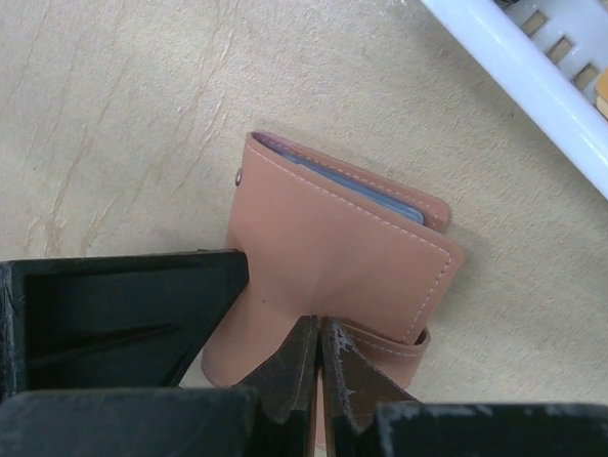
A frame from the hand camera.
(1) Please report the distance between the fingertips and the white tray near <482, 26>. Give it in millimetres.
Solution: 99 mm.
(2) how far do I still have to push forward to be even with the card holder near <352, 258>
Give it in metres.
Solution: 0.014 m.
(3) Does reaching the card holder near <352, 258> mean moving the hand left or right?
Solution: Right.
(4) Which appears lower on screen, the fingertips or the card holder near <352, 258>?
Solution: The fingertips.
